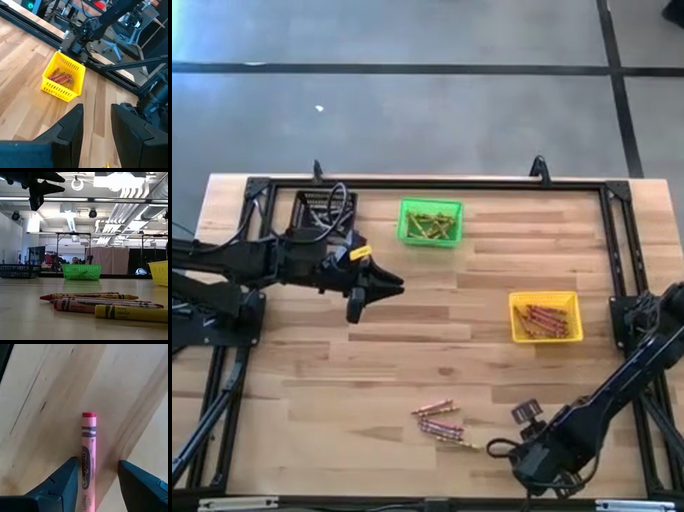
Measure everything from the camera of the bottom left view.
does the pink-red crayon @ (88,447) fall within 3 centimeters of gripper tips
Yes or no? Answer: yes
